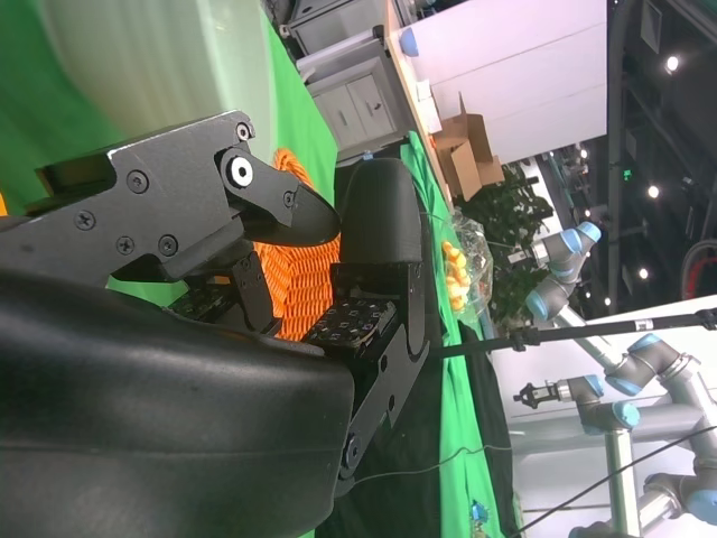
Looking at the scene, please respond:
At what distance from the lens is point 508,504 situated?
1.144 metres

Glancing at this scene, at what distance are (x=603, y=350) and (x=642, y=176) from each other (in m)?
4.124

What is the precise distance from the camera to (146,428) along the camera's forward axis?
0.065m

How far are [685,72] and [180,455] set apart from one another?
4794 millimetres

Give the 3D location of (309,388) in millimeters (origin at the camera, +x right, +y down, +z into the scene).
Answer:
(-11, 25, 92)

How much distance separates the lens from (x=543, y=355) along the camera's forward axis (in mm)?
1747

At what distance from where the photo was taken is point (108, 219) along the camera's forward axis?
0.084m

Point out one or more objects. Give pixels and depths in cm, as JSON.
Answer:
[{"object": "potted plant", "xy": [497, 207], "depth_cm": 471.6}, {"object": "grey drawer cabinet", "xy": [360, 90], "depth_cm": 232.1}]

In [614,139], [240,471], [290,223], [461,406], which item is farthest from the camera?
[614,139]

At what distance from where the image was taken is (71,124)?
32.1 cm

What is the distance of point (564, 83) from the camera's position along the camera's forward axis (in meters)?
2.560

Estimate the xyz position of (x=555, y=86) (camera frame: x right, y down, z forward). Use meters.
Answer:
(1.140, -1.078, 2.577)

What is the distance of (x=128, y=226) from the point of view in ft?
0.287

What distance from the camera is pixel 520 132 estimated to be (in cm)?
281.5

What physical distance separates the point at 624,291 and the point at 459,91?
4.382 meters

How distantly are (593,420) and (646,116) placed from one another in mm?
4173

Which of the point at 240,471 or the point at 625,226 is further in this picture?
the point at 625,226
